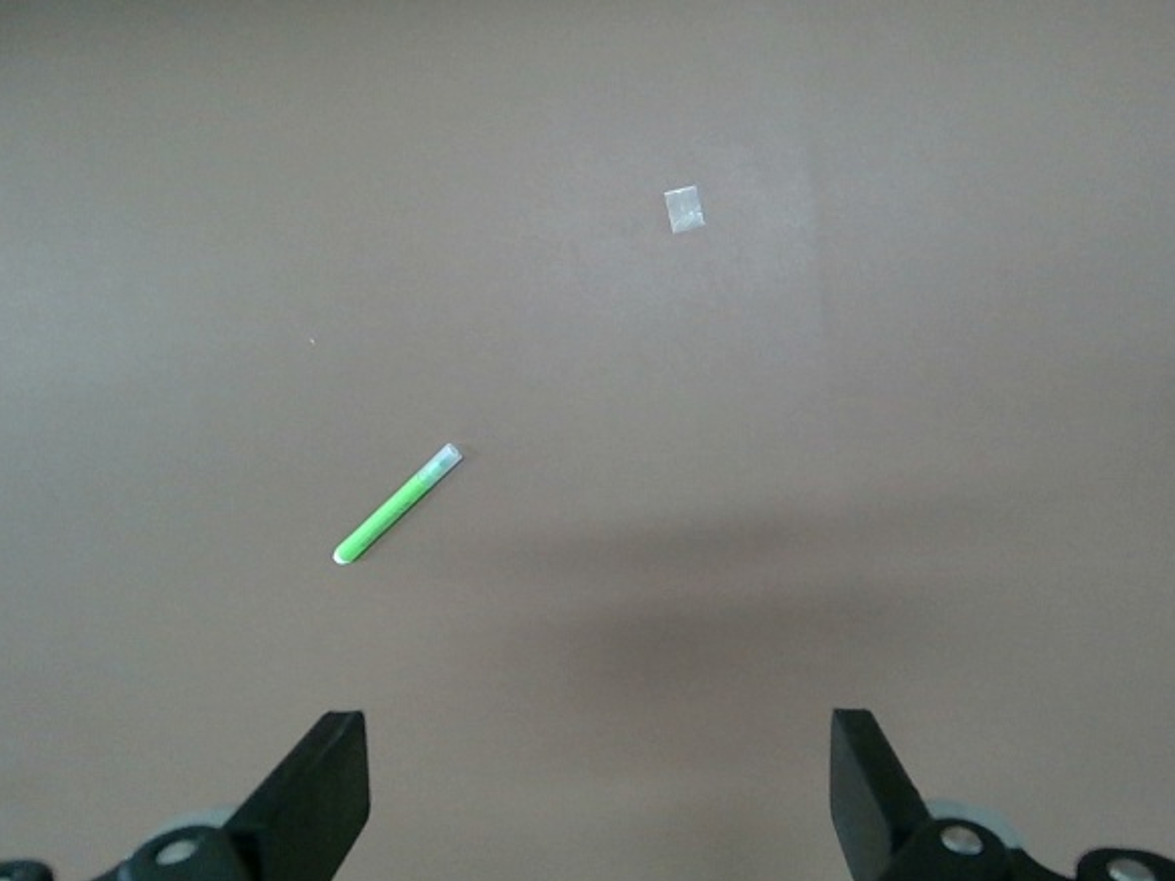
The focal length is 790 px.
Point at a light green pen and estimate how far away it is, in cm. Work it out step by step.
Pixel: (422, 483)
Edges: (335, 562), (457, 449)
Size in pixels = sqrt((457 - 335)**2 + (562 - 449)**2) = 166 px
Real size ~ 13.5 cm
Depth = focal length * real size / size in pixels = 790 * 13.5 / 166 = 64.2 cm
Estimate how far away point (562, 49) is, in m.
0.568
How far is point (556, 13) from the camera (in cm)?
56.6
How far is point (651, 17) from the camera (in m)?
0.560
